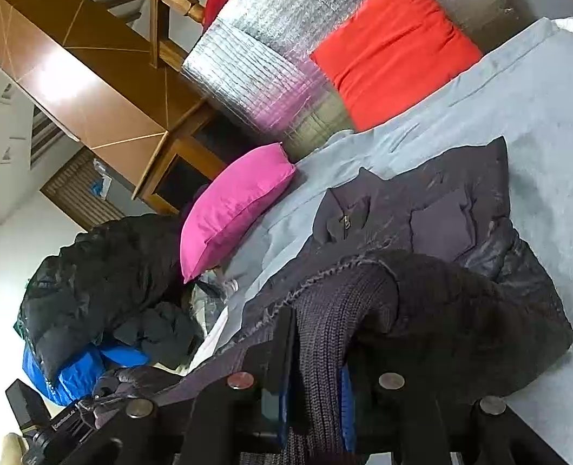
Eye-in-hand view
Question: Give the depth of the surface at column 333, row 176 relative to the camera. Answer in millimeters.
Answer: In this image, the depth of the surface at column 333, row 176 is roughly 733 millimeters.

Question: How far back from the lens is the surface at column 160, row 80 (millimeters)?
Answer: The range from the camera to the surface at column 160, row 80 is 1113 millimeters.

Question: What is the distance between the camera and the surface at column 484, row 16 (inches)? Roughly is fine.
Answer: The distance from the camera to the surface at column 484, row 16 is 27 inches.

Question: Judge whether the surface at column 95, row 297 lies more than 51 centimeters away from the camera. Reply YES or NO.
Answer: YES

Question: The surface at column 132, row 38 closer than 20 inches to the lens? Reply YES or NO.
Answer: NO

